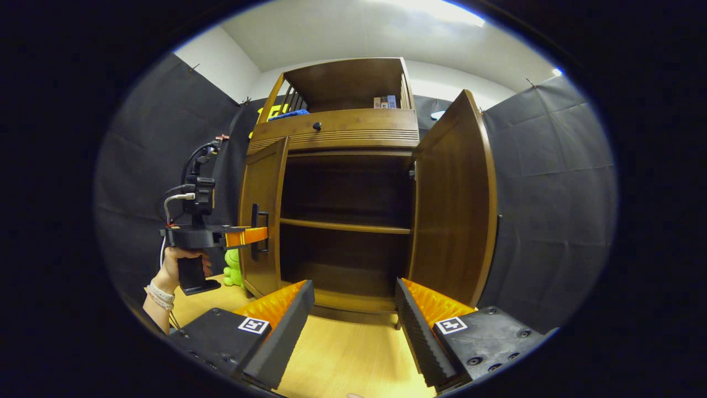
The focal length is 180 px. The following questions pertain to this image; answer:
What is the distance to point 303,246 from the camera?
86.1 cm

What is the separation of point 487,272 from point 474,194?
0.096m

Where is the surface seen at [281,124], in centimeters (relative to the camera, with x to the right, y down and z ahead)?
(-25.0, -30.7, 51.1)

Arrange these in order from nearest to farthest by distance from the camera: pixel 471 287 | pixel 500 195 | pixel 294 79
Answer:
pixel 471 287 < pixel 294 79 < pixel 500 195

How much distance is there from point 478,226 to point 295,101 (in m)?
1.086

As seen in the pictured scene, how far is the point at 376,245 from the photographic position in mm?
823

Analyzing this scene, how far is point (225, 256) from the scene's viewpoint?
55.2cm

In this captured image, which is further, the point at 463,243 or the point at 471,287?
the point at 463,243

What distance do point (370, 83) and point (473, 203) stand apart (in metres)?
0.907

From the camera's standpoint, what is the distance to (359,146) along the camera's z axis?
45.1cm

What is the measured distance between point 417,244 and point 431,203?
12.0 cm

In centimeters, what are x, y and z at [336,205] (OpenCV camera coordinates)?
(-8.6, 1.1, 81.5)

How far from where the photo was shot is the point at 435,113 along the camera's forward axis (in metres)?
1.012

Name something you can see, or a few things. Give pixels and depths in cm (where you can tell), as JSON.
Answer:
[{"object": "small round knob", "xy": [317, 126], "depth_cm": 46.4}, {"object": "pale wooden floor", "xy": [353, 354]}, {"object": "shoe cabinet", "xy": [342, 130], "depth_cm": 46.7}]

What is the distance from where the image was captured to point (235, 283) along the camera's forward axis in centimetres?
58.6

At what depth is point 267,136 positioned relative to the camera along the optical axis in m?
0.510

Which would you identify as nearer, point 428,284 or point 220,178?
point 428,284

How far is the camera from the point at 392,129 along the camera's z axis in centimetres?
43.9
